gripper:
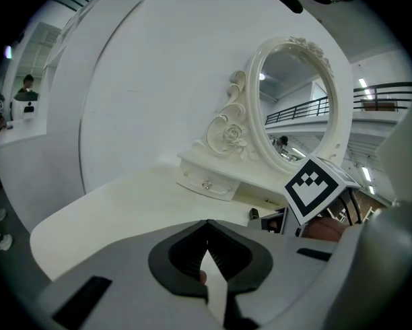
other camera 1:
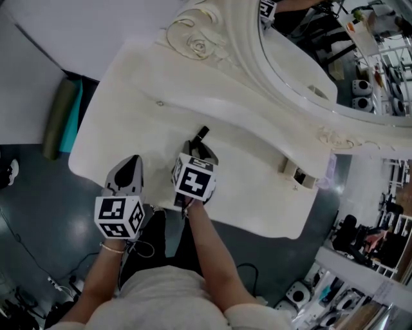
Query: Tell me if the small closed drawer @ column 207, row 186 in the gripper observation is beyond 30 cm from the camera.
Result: No.
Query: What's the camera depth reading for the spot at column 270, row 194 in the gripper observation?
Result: 38.0 cm.
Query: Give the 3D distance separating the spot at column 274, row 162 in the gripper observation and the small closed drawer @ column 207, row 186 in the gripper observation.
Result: 27.9 cm.
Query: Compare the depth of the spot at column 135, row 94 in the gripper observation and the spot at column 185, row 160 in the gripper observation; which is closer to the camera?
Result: The spot at column 185, row 160 in the gripper observation.
